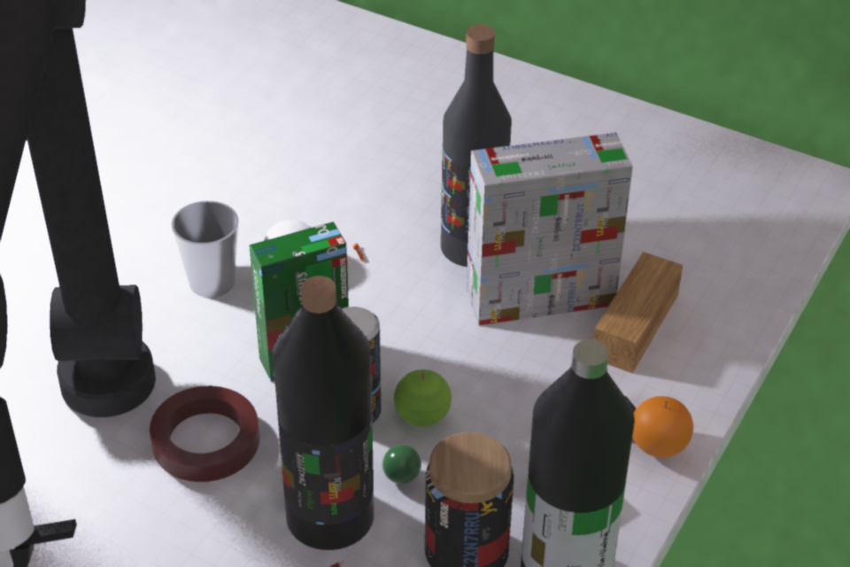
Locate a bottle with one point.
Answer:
(468, 133)

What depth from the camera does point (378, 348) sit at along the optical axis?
1.61 metres

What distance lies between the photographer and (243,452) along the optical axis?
5.320 feet

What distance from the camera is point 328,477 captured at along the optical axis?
1485mm

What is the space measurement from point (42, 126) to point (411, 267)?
0.55 m

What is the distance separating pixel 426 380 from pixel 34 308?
1.551 feet

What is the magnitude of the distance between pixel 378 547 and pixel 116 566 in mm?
254

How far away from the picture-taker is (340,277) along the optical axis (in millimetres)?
1663

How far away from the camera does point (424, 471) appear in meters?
1.63

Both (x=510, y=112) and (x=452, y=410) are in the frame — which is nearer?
(x=452, y=410)

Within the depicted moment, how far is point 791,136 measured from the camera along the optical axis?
3.15 m

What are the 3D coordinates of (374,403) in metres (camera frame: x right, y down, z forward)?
(-0.053, 0.124, 1.656)

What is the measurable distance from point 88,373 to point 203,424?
0.427 ft

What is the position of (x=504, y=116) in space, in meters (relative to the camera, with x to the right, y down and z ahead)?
(0.086, -0.182, 1.739)

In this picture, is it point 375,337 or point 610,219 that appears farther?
point 610,219

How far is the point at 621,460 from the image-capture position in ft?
4.50

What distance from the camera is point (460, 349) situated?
69.32 inches

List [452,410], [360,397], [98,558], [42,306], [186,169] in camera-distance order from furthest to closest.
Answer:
[186,169]
[42,306]
[452,410]
[98,558]
[360,397]
